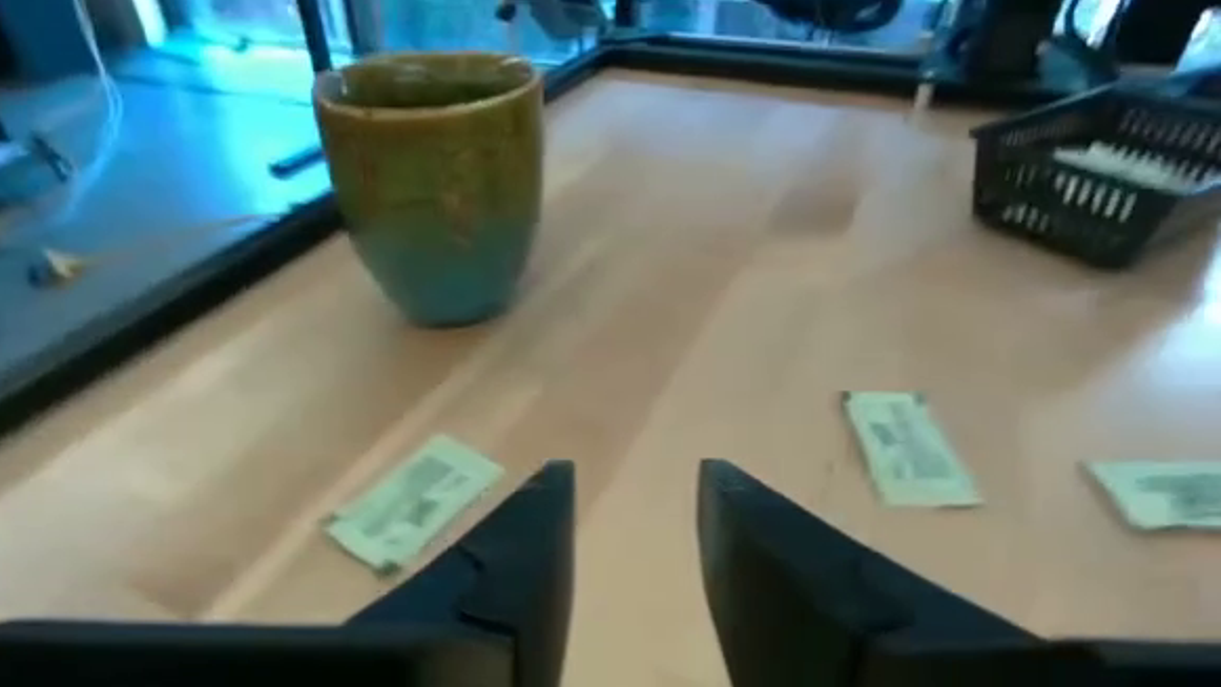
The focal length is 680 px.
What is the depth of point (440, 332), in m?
0.34
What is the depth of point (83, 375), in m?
0.32
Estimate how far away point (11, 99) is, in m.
3.91
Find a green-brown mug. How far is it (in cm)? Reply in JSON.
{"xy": [429, 116], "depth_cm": 26.2}
